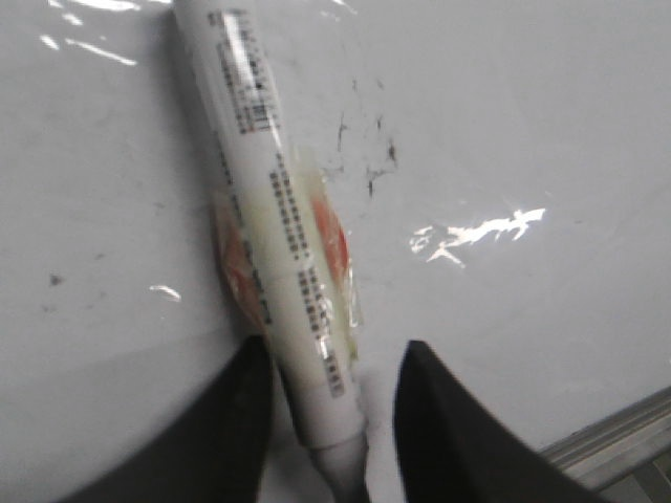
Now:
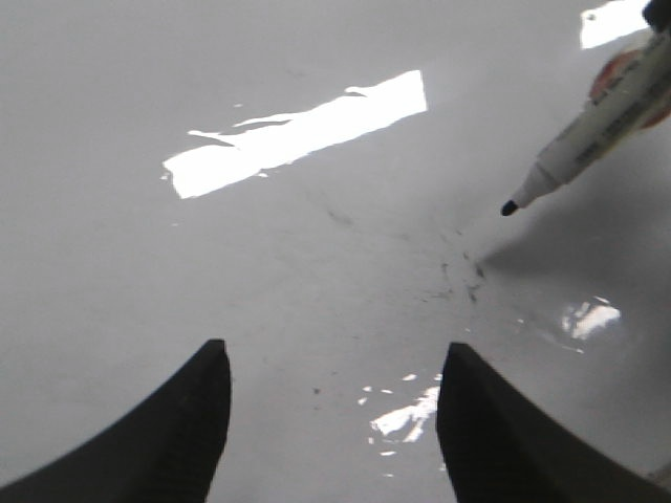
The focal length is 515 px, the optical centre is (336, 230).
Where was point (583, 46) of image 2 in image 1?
out of view
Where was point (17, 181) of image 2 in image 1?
out of view
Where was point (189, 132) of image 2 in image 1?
out of view
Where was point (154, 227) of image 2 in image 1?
out of view
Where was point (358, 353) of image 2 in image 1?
[154, 231]
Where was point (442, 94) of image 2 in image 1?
out of view
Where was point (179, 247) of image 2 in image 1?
out of view
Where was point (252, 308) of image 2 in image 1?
out of view
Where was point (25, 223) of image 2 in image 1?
out of view
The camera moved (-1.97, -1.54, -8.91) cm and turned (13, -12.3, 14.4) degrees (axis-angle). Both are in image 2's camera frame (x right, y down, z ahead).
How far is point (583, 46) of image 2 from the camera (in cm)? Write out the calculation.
In image 1: out of view, so can't triangulate
Depth ≈ 27.6 cm
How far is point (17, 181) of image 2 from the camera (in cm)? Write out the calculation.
In image 1: out of view, so can't triangulate
Depth ≈ 20.5 cm
